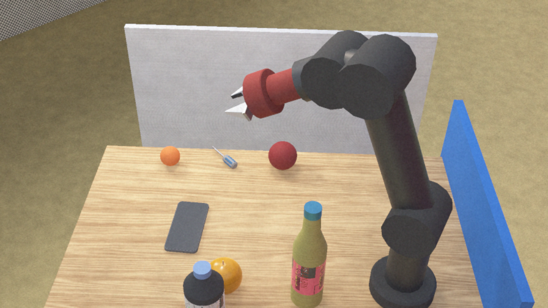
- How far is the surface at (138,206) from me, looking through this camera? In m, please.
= 1.34
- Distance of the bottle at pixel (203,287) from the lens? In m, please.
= 1.03
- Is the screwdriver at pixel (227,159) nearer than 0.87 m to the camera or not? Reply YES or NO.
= NO
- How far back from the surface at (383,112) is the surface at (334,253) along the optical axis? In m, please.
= 0.34
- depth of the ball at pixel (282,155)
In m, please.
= 1.39
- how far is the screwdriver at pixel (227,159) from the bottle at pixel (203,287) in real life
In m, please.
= 0.46
